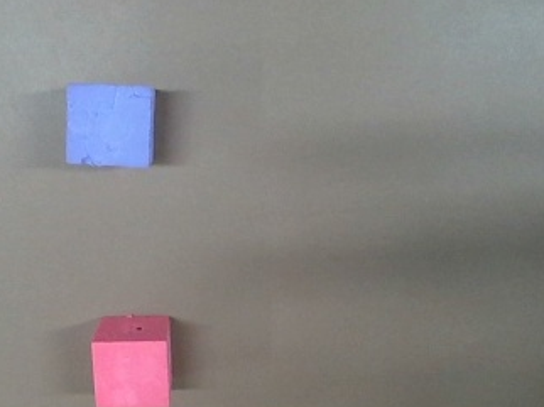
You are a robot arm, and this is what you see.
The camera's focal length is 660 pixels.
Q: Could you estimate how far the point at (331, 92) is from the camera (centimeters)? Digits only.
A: 54.6
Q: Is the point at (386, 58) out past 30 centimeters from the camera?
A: Yes
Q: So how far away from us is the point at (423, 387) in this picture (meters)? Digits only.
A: 0.597
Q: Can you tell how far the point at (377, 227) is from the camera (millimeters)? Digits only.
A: 568
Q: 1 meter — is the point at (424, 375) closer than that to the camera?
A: Yes
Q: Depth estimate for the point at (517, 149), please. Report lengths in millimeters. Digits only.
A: 572
